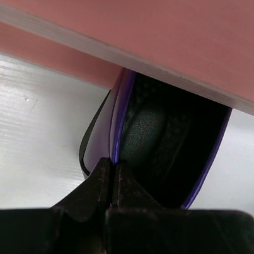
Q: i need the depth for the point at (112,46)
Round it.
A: About 5 centimeters
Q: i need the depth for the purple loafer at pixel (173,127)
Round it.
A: About 17 centimeters
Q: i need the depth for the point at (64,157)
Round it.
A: About 24 centimeters
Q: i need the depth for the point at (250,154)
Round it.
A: About 31 centimeters
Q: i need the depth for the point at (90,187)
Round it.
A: About 10 centimeters
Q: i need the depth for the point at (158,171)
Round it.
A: About 16 centimeters
